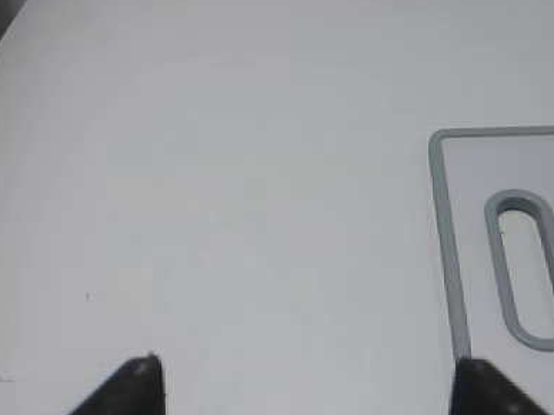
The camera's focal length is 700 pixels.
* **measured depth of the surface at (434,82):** 52.3 centimetres
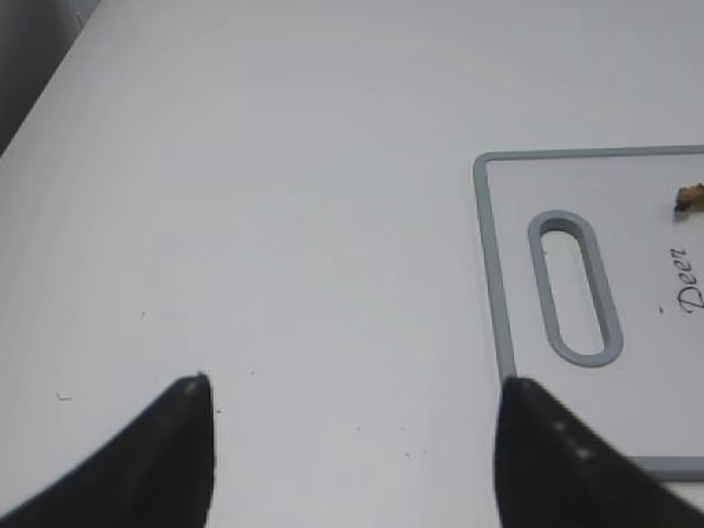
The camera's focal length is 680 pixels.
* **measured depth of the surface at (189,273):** 43.5 centimetres
